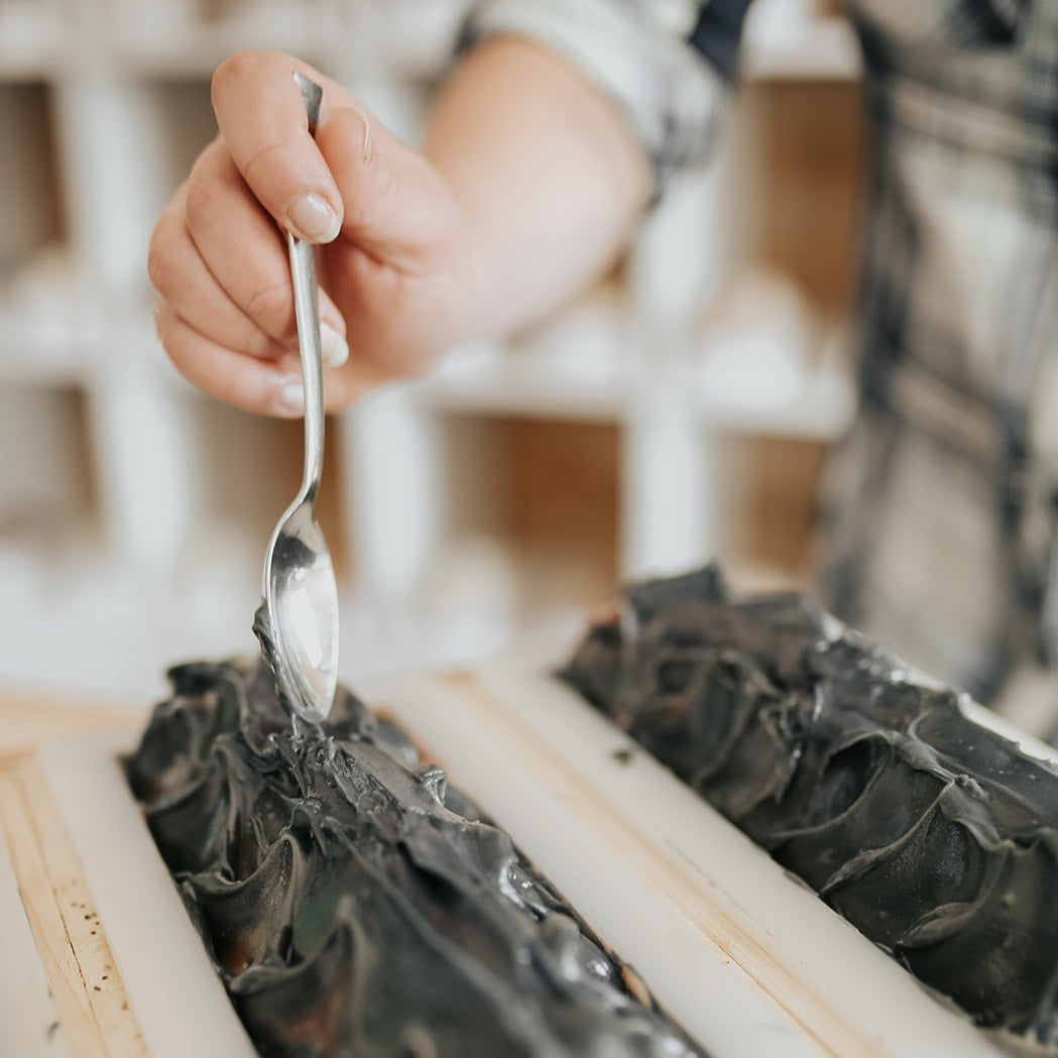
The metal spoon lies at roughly 0.382 m from the camera.
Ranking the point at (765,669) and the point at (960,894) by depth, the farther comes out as the point at (765,669).
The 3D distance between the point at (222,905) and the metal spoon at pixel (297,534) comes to 0.079 m.
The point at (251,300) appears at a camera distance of 0.381 m.
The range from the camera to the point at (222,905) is 0.354 m.
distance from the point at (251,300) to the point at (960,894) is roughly 0.188 m
